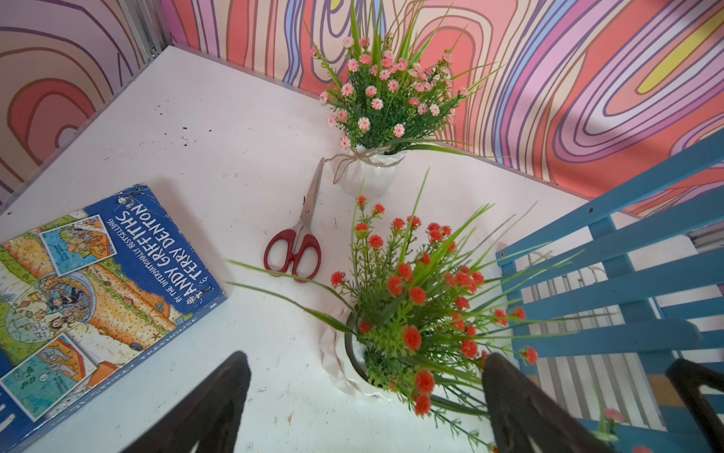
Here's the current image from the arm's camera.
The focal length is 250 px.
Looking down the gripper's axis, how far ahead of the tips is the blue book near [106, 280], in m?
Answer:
It's 0.11 metres.
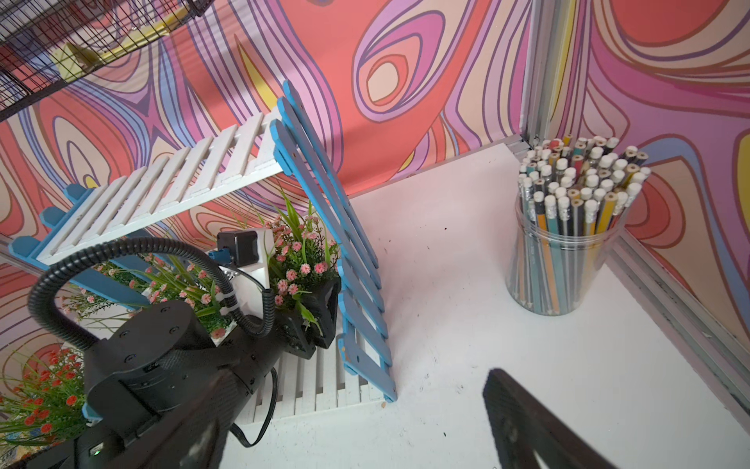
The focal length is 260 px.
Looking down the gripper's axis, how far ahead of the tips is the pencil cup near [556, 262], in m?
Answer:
It's 0.15 metres.
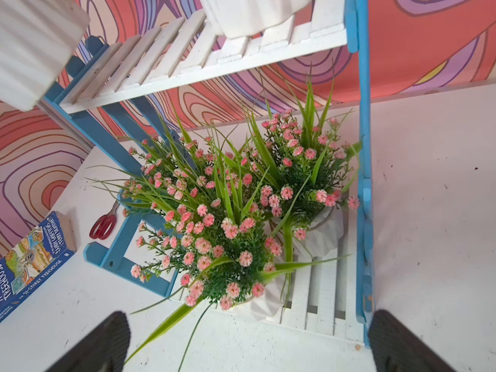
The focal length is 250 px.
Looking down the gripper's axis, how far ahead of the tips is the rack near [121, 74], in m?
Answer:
It's 0.19 metres.
